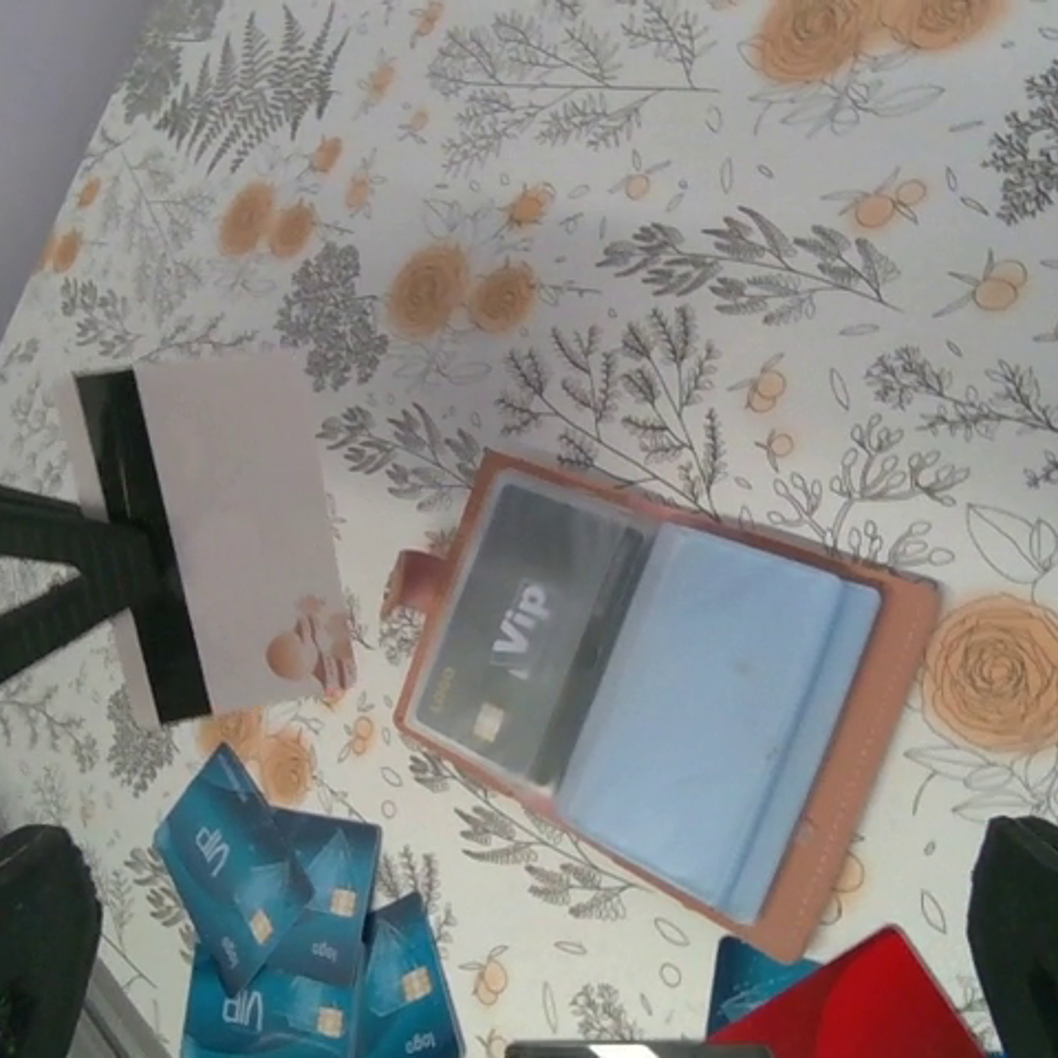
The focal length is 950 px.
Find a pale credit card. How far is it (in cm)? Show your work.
Pixel: (223, 530)
Edge pixels: (180, 363), (237, 711)
Size in the image = sqrt((237 - 180)^2 + (711 - 363)^2) = 353 px
Real size: about 8.2 cm
Depth = focal length * real size / size in the image = 950 * 8.2 / 353 = 22.1 cm
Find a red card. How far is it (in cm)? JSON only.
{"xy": [851, 1003], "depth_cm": 23.5}
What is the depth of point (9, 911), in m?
0.082
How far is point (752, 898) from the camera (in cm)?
24.7
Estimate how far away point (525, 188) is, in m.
0.370
